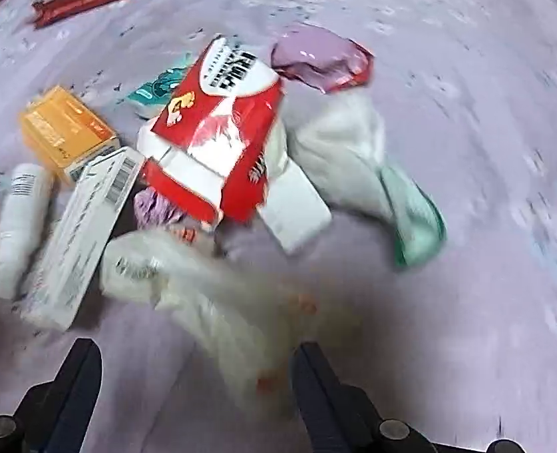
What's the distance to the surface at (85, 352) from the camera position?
9.6 cm
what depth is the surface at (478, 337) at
19.6 cm
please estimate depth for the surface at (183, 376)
19.1 cm
